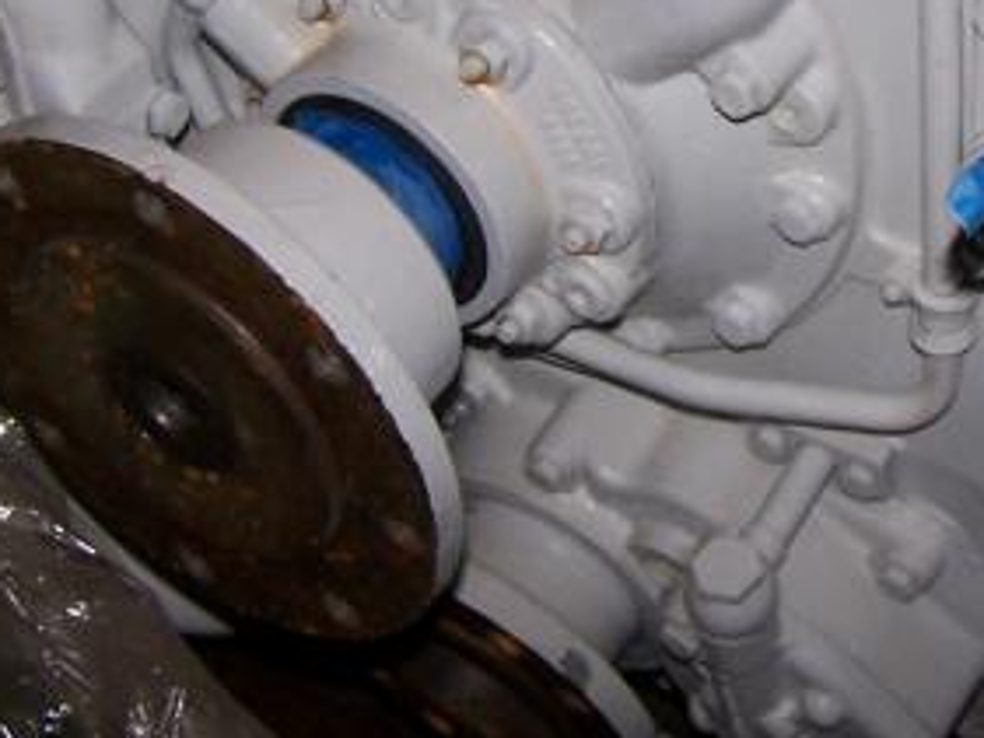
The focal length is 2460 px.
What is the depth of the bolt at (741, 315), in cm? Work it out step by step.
Edges: (705, 312), (787, 312)
Actual span: about 3.9 cm
Span in the image = 787 - 705 = 82 px
Depth = focal length * actual span / span in the image = 2460 * 3.9 / 82 = 117.0 cm
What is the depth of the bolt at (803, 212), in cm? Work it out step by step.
Edges: (768, 206), (848, 206)
Actual span: about 3.8 cm
Span in the image = 848 - 768 = 80 px
Depth = focal length * actual span / span in the image = 2460 * 3.8 / 80 = 116.8 cm
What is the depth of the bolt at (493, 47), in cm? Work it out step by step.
Edges: (457, 51), (530, 51)
Actual span: about 3.1 cm
Span in the image = 530 - 457 = 73 px
Depth = focal length * actual span / span in the image = 2460 * 3.1 / 73 = 104.5 cm
